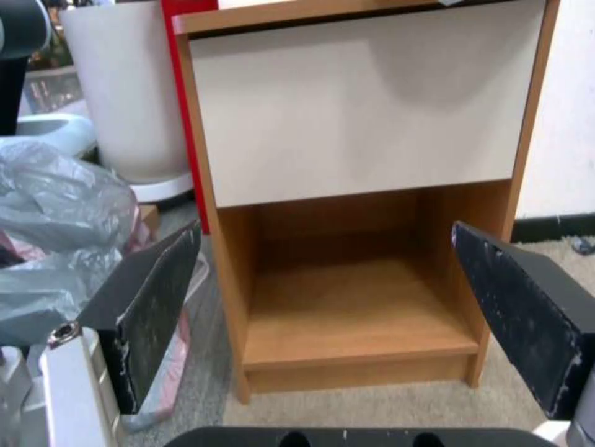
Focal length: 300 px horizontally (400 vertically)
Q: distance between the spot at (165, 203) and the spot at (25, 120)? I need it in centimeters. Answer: 60.4 cm.
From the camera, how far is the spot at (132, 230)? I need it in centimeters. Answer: 70.9 cm.
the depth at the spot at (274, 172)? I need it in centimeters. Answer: 36.0 cm.
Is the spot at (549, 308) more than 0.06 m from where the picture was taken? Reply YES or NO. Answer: YES.
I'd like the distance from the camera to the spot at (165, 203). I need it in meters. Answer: 1.082 m.
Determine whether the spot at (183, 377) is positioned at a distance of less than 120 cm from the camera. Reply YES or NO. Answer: YES.
